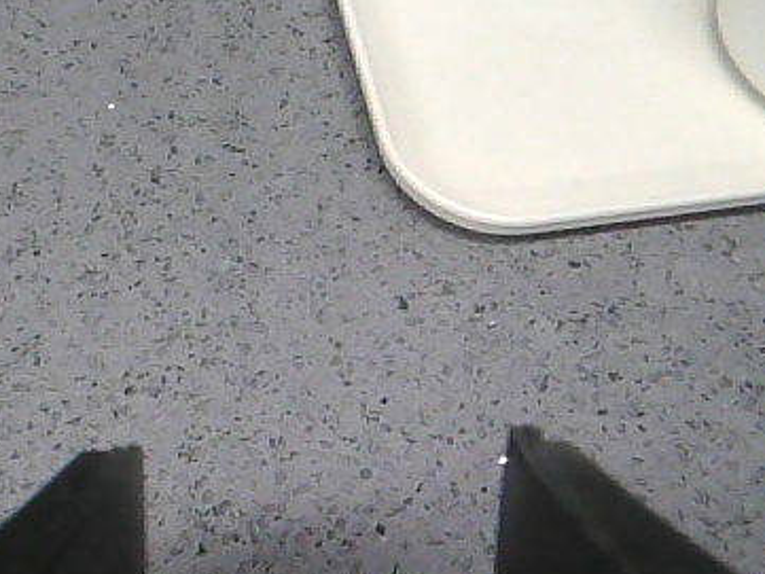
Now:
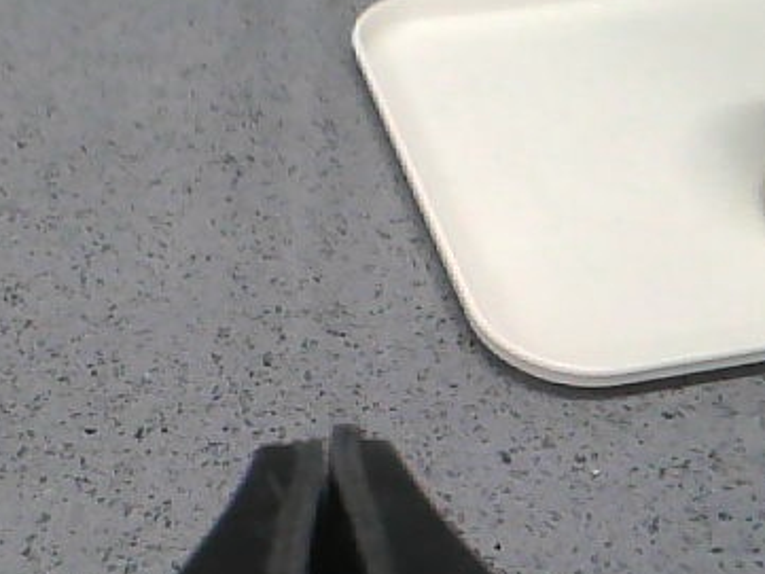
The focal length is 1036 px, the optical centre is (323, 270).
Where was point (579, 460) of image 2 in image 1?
[477, 310]
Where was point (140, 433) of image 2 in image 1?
[9, 254]
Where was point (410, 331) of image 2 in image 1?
[315, 151]
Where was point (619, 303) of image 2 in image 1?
[541, 134]
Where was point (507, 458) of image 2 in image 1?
[404, 304]
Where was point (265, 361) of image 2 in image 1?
[153, 177]
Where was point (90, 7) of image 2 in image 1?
out of view
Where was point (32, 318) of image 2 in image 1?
out of view
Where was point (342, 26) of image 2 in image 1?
out of view
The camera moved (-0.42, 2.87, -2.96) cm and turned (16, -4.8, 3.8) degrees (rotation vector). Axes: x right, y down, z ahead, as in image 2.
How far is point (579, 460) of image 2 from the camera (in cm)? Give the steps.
In image 1: (477, 310)
Lens distortion: small
Corrected for the turn = (477, 310) rotated by (-16, 4.8, -3.8) degrees = (590, 600)
Disparity in y = 600 − 460 = 140 px
Pixels from centre = 600 − 270 = 330 px
Depth = (focal length × move down − pixels from centre × move ahead) ÷ disparity = (1036 × 2.87 − 330 × (-2.96)) ÷ 140 = (2973.32 − (-976.8)) ÷ 140 = 3950.12 ÷ 140 = 28.2 cm
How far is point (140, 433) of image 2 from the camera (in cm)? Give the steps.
In image 1: (9, 254)
Lens distortion: small
Corrected for the turn = (9, 254) rotated by (-16, 4.8, -3.8) degrees = (101, 566)
Disparity in y = 566 − 433 = 133 px
Pixels from centre = 566 − 270 = 296 px
Depth = (focal length × move down − pixels from centre × move ahead) ÷ disparity = (1036 × 2.87 − 296 × (-2.96)) ÷ 133 = (2973.32 − (-876.16)) ÷ 133 = 3849.48 ÷ 133 = 28.9 cm
